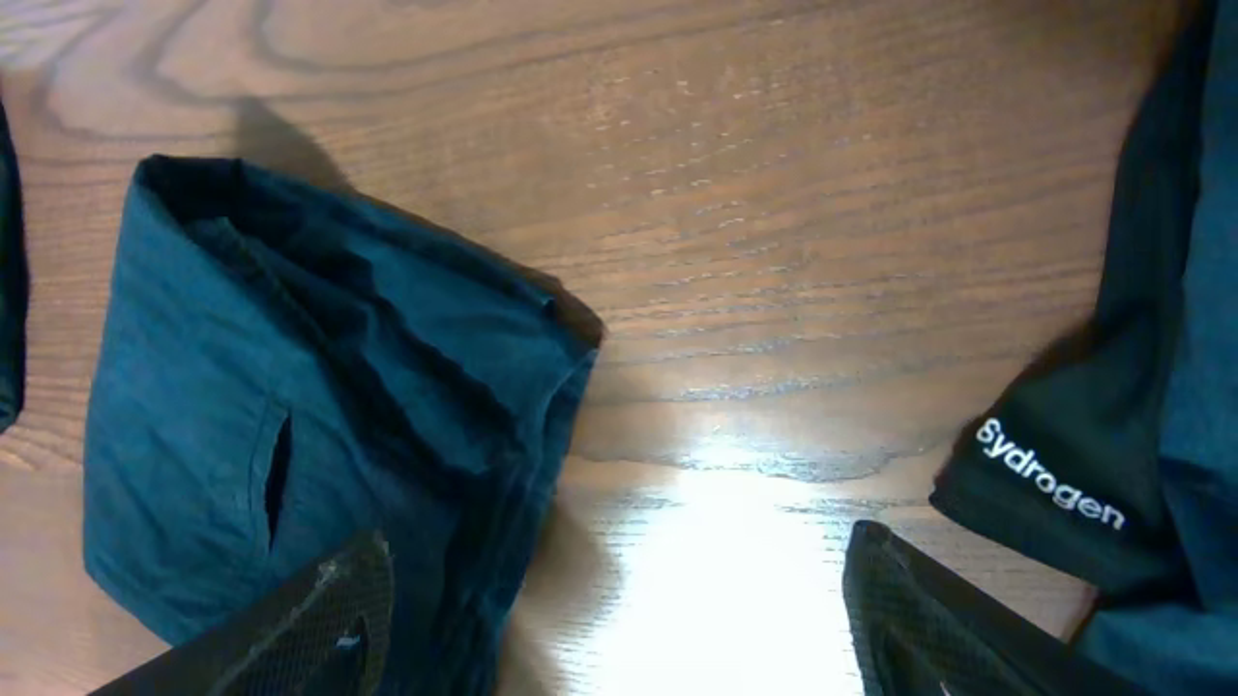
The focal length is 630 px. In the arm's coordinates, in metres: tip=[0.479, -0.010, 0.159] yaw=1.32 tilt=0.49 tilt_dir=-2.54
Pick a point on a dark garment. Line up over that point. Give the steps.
Dark garment: pixel (341, 377)
Where the gripper would land: (771, 388)
Offset right in the image ≈ -0.192 m
Offset up in the image ≈ -0.004 m
Image right, in the arm's axes = (cos(yaw), sin(yaw)) = (cos(1.32), sin(1.32)) = (0.248, 0.969)
Image up, in the arm's axes = (-sin(yaw), cos(yaw)) = (-0.969, 0.248)
Move = offset right × image right + offset up × image up = -0.192 × (0.248, 0.969) + (-0.004) × (-0.969, 0.248) = (-0.044, -0.187) m
New position = tip + move = (0.479, -0.010) + (-0.044, -0.187) = (0.435, -0.197) m
Distance to move = √((-0.044)² + (-0.187)²) = 0.192 m
Lined up already (within 0.02 m)? 0.192 ≥ 0.02, so no
